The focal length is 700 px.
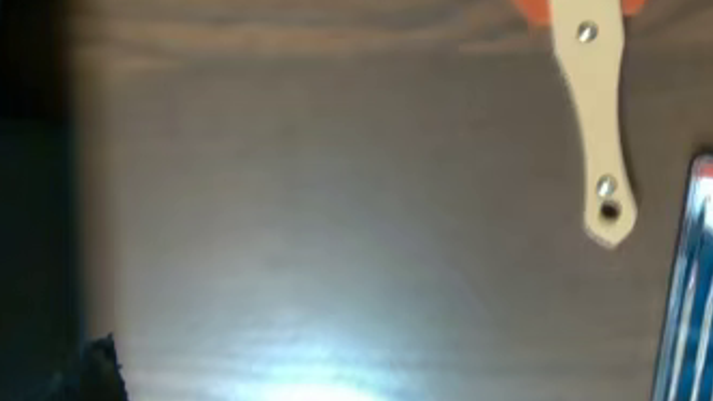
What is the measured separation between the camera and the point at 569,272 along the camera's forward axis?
34.7 cm

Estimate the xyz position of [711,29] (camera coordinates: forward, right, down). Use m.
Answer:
(0.321, 0.176, -0.084)

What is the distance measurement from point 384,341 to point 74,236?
17.5 cm

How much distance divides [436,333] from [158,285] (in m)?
0.15

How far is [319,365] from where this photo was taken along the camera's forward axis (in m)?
0.38

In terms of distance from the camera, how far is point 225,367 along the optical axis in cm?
38.8

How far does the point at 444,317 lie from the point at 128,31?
8.80 inches

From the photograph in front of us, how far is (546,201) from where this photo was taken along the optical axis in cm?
34.6

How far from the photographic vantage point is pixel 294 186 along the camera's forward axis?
1.217 ft

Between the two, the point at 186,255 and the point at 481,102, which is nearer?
the point at 481,102

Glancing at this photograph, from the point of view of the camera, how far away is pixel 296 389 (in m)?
0.38

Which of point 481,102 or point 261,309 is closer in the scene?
point 481,102

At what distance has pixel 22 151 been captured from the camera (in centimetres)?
35.5

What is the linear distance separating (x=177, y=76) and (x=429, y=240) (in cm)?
15.7

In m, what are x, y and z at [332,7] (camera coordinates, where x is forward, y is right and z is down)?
(0.358, -0.011, -0.099)

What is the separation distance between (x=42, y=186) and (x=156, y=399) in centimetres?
12.6

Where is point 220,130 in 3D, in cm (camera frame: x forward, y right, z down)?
(37.6, -6.9, -3.7)

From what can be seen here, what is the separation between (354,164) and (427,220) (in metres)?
0.05

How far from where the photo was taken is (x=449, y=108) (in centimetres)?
35.1

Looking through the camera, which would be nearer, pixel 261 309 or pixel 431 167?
pixel 431 167

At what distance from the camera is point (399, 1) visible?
0.35 meters
